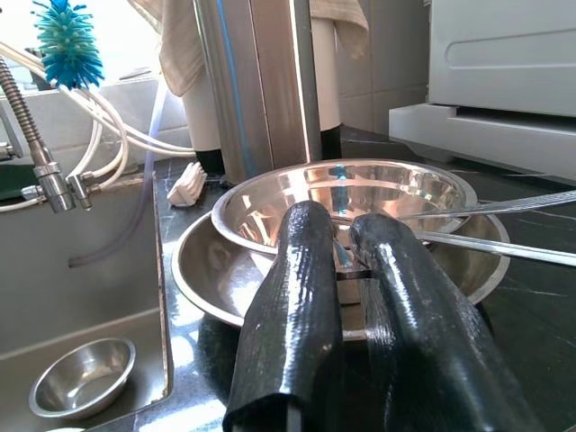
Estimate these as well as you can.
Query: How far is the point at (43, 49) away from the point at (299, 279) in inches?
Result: Approx. 16.6 in
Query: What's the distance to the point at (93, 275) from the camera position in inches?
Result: Approx. 21.4 in
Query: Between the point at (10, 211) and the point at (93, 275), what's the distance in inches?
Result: Approx. 5.6 in
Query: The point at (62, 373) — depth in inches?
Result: Approx. 18.4 in
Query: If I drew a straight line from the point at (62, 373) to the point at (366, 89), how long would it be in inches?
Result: Approx. 26.3 in
